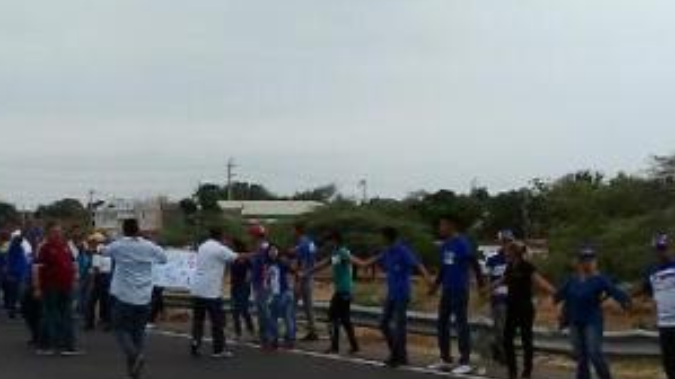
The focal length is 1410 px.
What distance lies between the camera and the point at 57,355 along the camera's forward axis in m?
18.8

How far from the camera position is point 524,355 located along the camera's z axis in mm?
16298

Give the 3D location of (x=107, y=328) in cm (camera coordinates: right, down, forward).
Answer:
(-402, 242, 2452)

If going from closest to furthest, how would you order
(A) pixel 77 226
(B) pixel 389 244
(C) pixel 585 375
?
(C) pixel 585 375, (B) pixel 389 244, (A) pixel 77 226

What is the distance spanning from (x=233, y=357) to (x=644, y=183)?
14234mm

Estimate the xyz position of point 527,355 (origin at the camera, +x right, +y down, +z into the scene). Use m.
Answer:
(2.19, 1.91, 16.21)

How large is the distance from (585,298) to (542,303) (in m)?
13.7

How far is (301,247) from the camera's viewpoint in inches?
838

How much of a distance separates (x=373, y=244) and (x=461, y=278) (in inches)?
1163

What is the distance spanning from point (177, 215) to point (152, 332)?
132 feet

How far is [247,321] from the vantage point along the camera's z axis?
23249 millimetres

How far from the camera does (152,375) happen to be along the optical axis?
638 inches

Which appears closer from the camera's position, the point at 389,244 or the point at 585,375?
the point at 585,375

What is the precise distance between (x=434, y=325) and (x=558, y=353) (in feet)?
8.73

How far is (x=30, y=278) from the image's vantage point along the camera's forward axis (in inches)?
859

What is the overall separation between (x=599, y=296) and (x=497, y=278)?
78.7 inches

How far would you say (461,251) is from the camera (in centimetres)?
1698

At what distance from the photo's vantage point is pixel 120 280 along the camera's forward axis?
52.4 feet

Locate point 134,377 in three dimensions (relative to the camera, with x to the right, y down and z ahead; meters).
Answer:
(-2.26, 2.10, 15.61)

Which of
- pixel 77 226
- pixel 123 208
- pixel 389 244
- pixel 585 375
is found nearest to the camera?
pixel 585 375

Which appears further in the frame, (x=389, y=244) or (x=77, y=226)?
(x=77, y=226)

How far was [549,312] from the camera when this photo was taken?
26.9m

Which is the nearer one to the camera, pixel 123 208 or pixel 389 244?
pixel 389 244
